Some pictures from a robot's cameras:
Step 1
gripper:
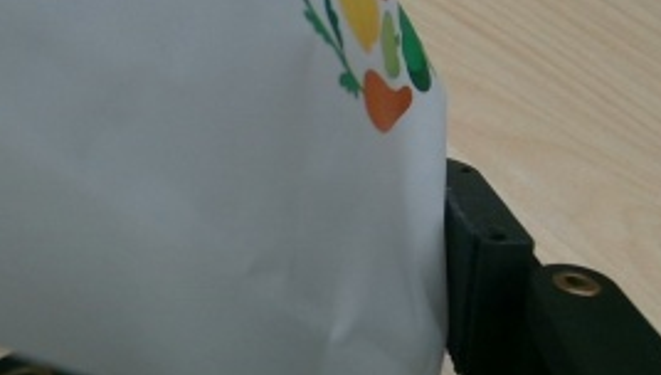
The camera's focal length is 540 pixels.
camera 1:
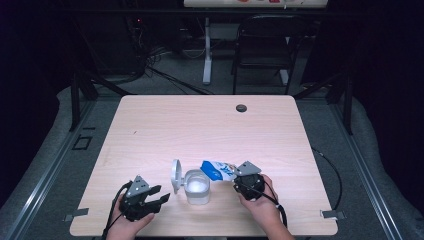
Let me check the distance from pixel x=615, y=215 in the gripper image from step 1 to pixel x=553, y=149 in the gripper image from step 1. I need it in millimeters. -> 31
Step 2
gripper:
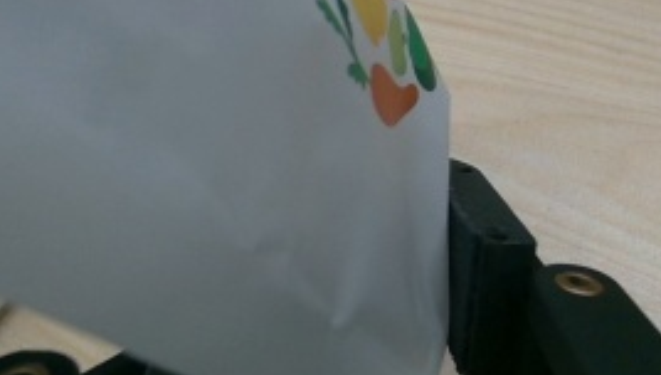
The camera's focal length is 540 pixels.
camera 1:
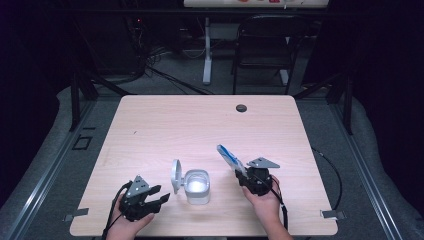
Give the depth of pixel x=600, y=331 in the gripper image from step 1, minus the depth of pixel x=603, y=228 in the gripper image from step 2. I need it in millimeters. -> -90
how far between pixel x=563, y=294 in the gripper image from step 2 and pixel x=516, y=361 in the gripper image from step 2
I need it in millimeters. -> 16
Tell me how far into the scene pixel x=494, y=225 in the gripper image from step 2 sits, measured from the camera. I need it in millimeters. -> 81
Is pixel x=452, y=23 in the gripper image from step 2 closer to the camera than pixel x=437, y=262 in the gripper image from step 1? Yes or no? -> no
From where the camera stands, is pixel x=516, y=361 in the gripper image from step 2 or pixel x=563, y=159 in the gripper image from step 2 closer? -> pixel x=516, y=361 in the gripper image from step 2
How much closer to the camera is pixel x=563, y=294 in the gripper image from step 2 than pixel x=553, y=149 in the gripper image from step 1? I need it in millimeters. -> 123
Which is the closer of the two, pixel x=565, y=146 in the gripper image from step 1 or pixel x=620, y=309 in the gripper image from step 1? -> pixel x=620, y=309 in the gripper image from step 1
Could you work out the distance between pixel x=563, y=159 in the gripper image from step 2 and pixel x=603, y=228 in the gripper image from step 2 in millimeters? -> 25
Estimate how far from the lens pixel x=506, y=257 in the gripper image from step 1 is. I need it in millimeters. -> 77
